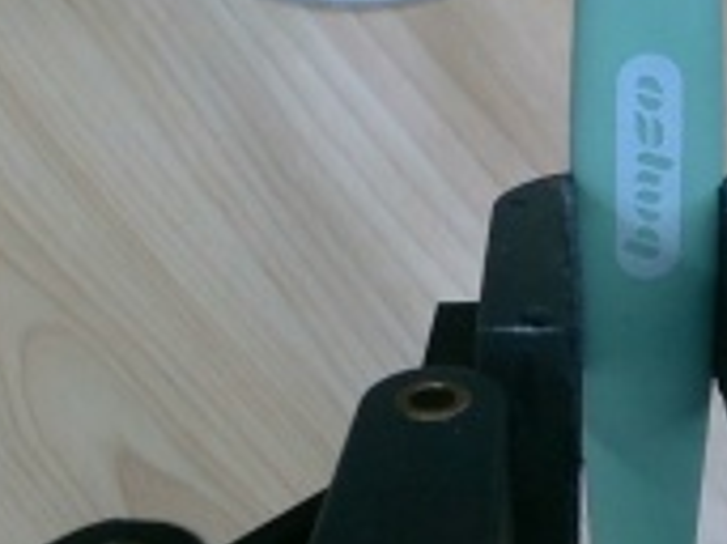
> 60 cm: is the point at 393,316 farther than that from the camera?
Nope.
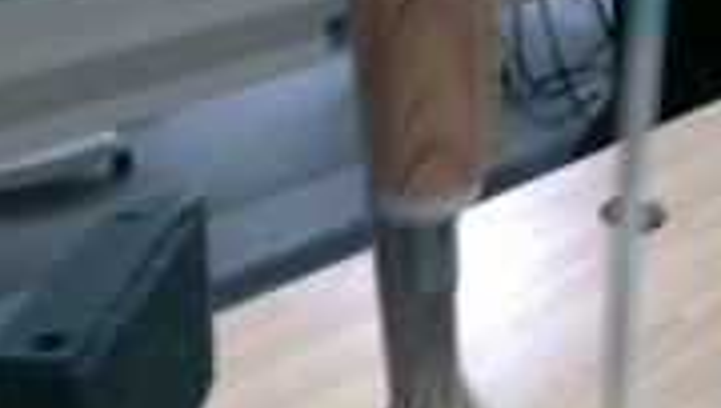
> 300 cm: is the point at 222,262 farther than that from the camera?
Nope.
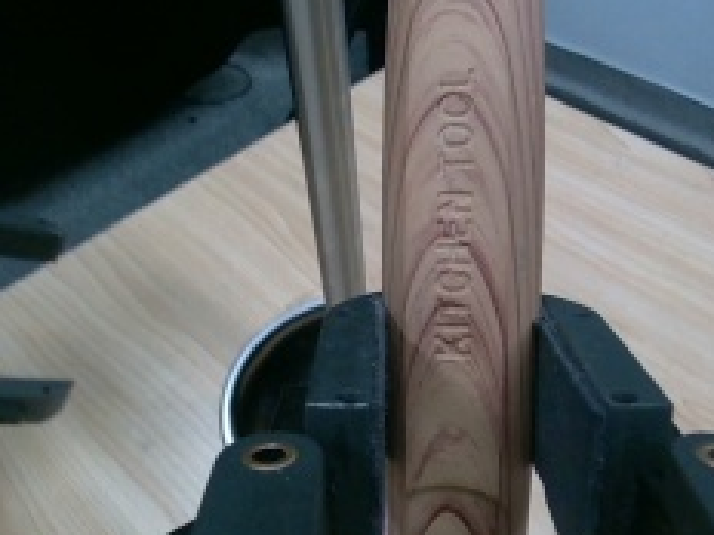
> 20 cm: is the point at 263,216 farther than that from the camera?
Yep.
